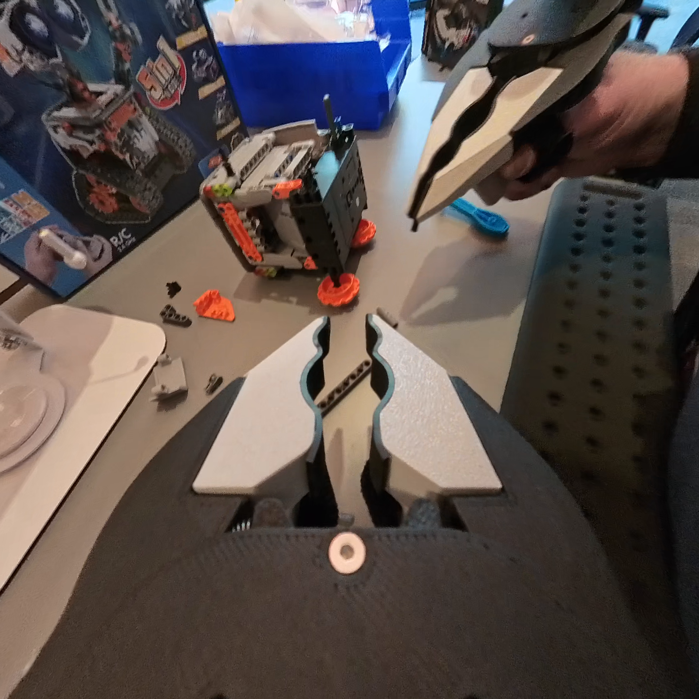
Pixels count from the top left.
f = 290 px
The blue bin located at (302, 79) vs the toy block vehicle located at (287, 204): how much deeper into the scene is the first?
It's 18.3 cm farther away.
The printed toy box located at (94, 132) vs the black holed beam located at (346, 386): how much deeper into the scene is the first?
It's 4.8 cm farther away.
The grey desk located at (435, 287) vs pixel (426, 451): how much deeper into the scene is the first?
It's 21.0 cm farther away.
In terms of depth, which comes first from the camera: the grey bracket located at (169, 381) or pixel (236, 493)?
That's pixel (236, 493).
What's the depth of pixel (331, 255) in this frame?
I'd estimate 23.9 cm.
